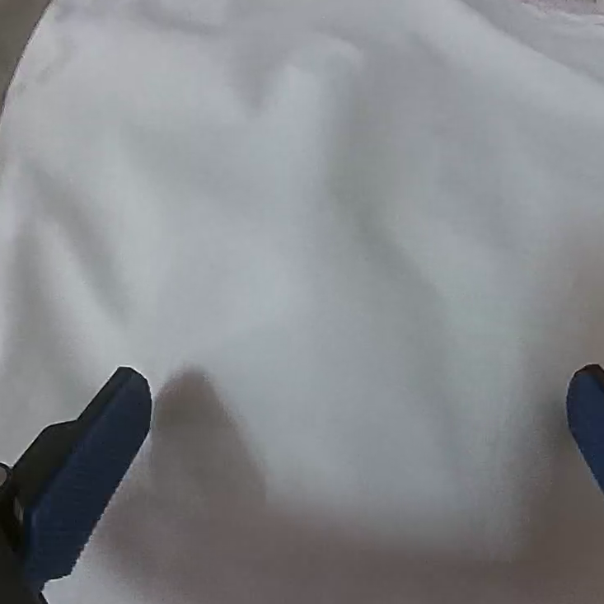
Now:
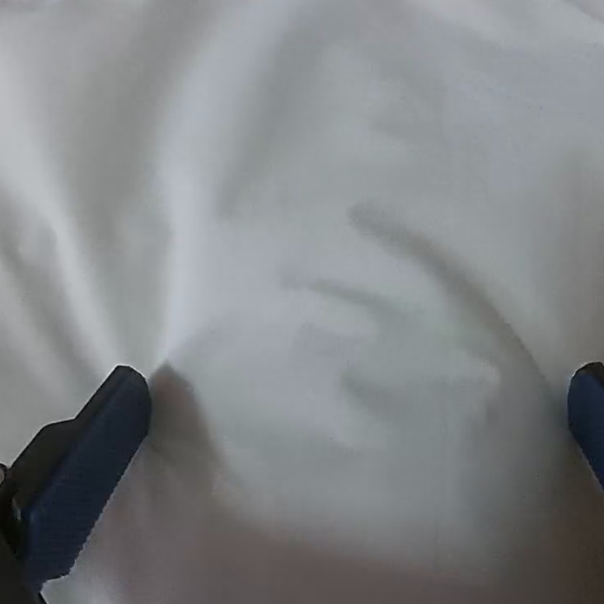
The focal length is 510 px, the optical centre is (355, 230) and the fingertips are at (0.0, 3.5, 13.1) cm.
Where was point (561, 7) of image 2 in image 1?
[586, 73]
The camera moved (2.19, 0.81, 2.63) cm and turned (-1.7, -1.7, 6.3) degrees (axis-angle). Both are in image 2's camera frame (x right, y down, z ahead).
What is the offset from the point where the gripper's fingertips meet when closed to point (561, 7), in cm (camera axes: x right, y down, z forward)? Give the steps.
Same point in image 1: (586, 73)
Lens distortion: too large to triangulate
Depth by eye ≈ 20.1 cm
Right of the camera ≈ 9.3 cm
Down from the camera ≈ -10.1 cm
Offset = (right, down, depth) - fingertips = (9.3, -10.1, 20.1) - (0.0, 3.5, 13.1) = (9.3, -13.6, 7.0) cm
Would closing now pinch that exact spot? no
